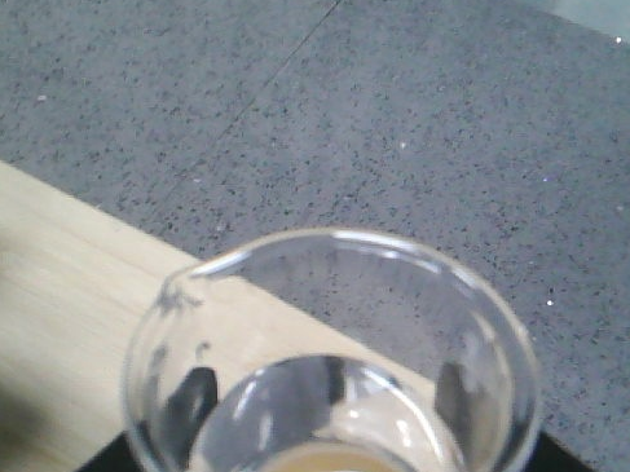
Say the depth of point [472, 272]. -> 31.3 cm
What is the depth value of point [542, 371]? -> 28.8 cm
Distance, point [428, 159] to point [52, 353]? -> 21.8 cm
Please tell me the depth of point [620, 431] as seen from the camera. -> 27.5 cm
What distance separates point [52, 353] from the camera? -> 24.7 cm
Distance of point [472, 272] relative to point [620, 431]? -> 9.5 cm
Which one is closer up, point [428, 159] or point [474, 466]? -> Point [474, 466]
